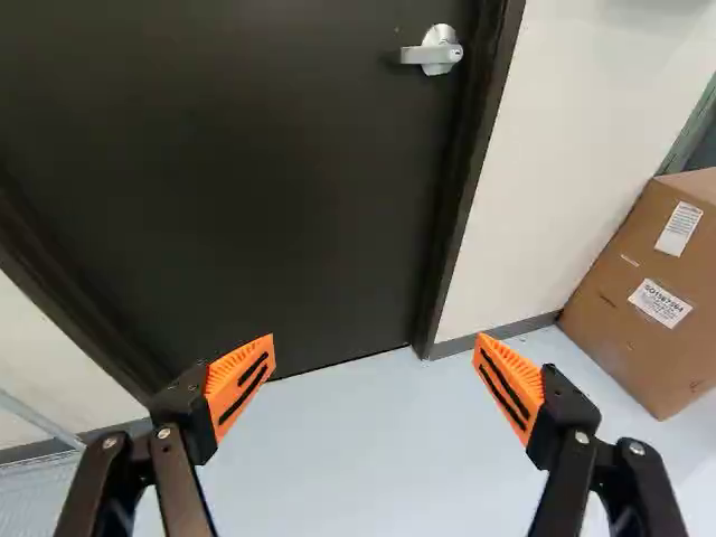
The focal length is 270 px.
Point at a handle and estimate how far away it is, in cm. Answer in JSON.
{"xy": [434, 52], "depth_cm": 47.1}
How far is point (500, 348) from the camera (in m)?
0.157
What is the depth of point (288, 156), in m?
0.566
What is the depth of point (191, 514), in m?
0.078
